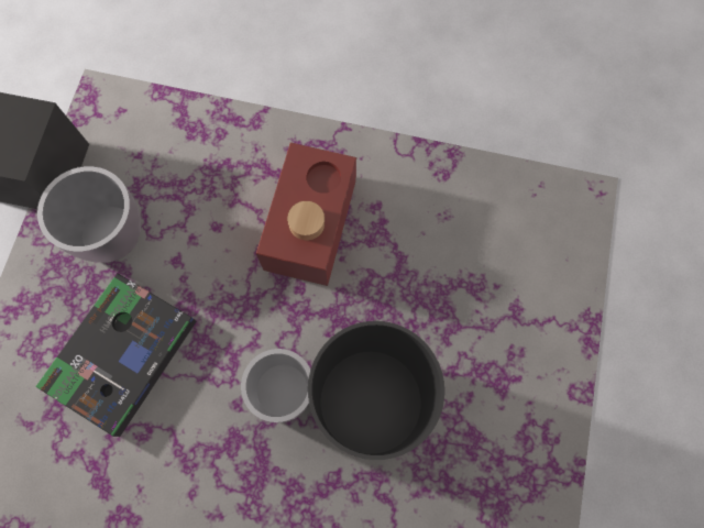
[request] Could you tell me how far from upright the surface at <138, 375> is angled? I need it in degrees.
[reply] 90
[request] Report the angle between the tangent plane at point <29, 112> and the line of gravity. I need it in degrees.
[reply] 90
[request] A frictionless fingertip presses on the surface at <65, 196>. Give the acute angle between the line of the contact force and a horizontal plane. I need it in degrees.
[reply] 4
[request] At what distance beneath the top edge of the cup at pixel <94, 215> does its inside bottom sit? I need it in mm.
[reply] 37
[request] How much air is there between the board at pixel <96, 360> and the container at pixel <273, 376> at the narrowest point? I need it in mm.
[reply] 44
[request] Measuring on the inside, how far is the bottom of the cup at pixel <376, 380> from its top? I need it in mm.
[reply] 68
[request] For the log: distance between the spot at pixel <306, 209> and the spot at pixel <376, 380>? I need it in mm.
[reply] 99
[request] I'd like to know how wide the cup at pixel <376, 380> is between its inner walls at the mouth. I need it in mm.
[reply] 56
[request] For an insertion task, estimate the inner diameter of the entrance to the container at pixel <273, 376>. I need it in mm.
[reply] 31
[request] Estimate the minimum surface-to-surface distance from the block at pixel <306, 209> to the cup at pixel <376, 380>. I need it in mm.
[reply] 39
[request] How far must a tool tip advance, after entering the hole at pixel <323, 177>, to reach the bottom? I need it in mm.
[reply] 5
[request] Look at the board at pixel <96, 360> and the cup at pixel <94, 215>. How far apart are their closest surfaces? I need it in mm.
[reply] 8
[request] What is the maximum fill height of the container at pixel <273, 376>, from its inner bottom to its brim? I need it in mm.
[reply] 26
